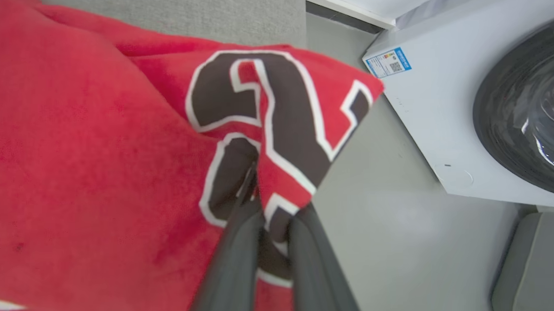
Query: Where along the depth axis is the spot at (186, 12), counting from the camera (inches)? Answer in a sentence.
Result: From where the picture was taken, the spot at (186, 12) is about 6.5 inches away.
Query: Check if the spot at (404, 21) is closer to camera than the spot at (119, 1).
Result: No.
Query: How far is the spot at (169, 26) from where the picture was taken (inches)? Answer in a sentence.
Result: In this image, the depth of the spot at (169, 26) is roughly 6.2 inches.
Query: Estimate the distance from the camera to the spot at (120, 11). Report lengths in inches. Answer in a sentence.
Result: The image puts the spot at (120, 11) at a depth of 5.7 inches.
Query: What's the camera depth reading for the spot at (275, 4) (inches)? Answer in a sentence.
Result: The range from the camera to the spot at (275, 4) is 8.2 inches.
